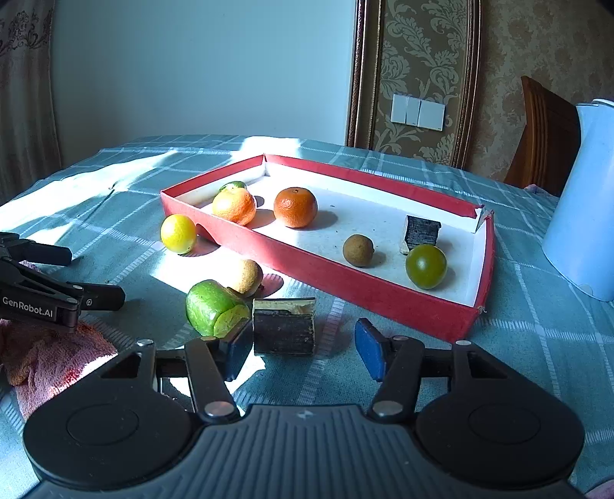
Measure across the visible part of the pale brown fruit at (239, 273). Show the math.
Actual span: about 2.5 cm
Edge pixels: (228, 267), (259, 284)
Span in the image = sqrt((259 - 228)^2 + (284 - 267)^2) = 35 px
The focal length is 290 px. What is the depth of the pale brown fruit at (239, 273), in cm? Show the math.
Depth = focal length * actual span / span in the image = 290 * 2.5 / 35 = 20.7 cm
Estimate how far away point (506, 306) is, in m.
0.20
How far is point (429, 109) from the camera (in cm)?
73.8
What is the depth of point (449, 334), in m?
0.17
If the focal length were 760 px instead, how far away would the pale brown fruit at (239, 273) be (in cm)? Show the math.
Depth = focal length * actual span / span in the image = 760 * 2.5 / 35 = 54.3 cm
